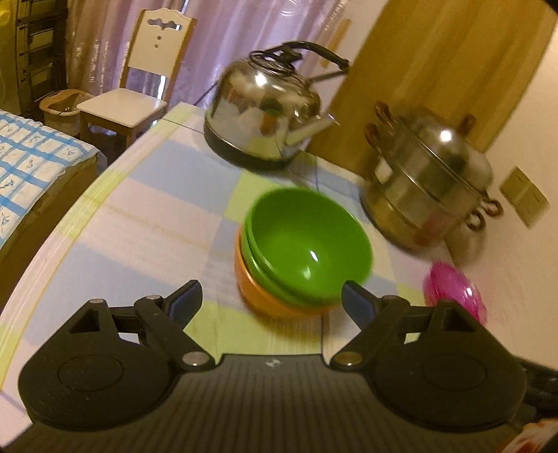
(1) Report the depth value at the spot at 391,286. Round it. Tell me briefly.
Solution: The spot at 391,286 lies at roughly 45 centimetres from the camera.
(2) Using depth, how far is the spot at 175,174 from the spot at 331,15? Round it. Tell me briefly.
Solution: Measured in 3D, the distance from the spot at 175,174 to the spot at 331,15 is 127 centimetres.
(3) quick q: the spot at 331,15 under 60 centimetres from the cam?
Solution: no
